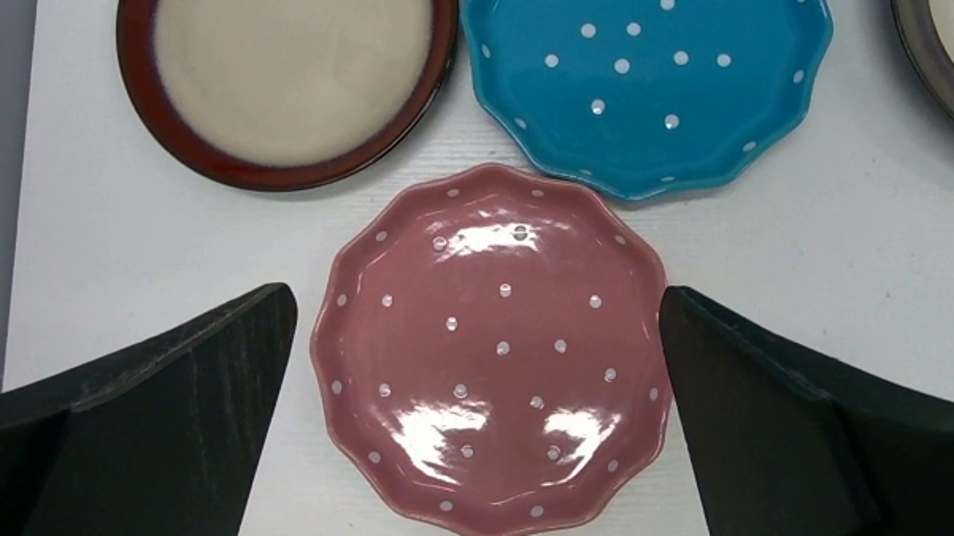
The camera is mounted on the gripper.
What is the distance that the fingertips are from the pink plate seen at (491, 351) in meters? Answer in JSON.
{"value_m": 0.204}

